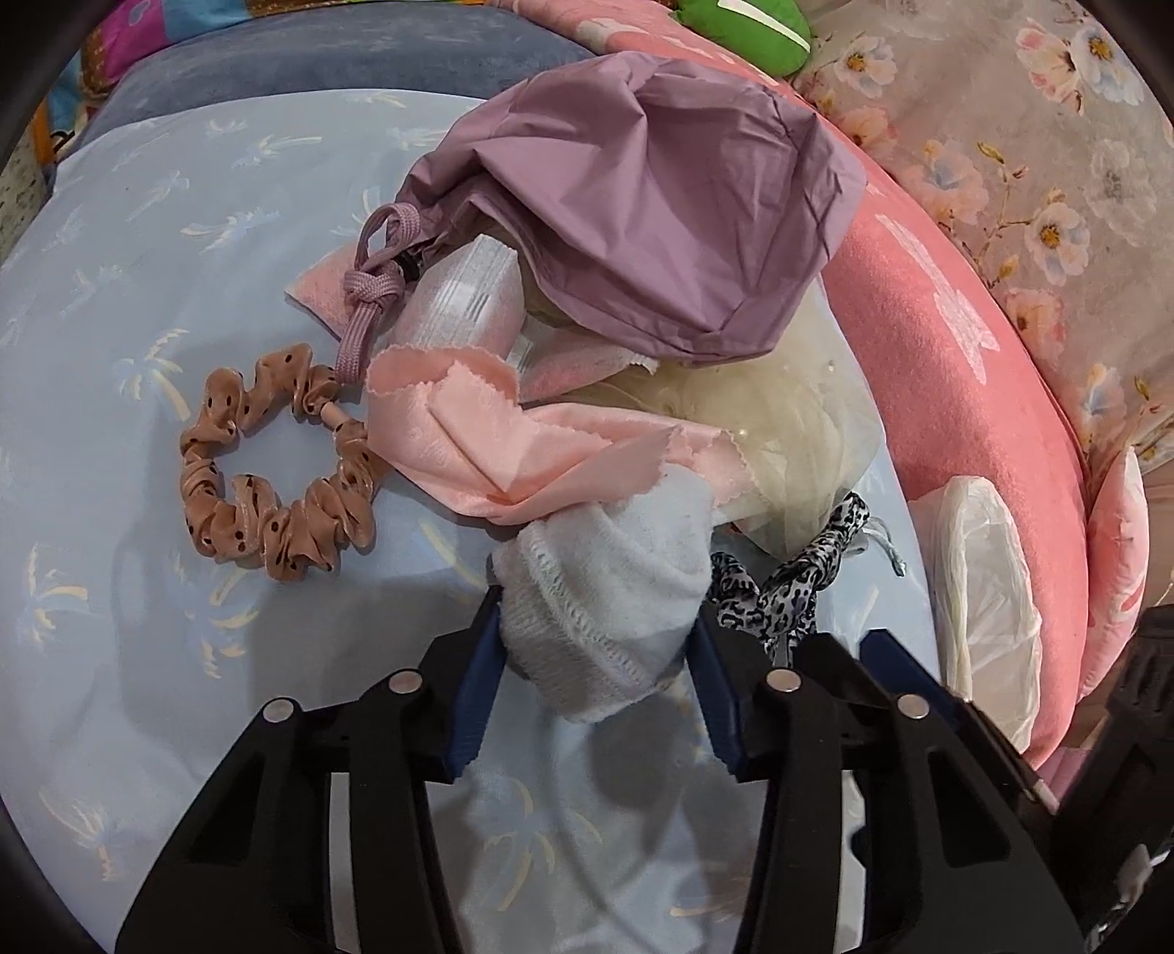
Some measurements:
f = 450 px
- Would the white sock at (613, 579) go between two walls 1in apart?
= no
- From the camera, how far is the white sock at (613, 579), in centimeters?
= 9.6
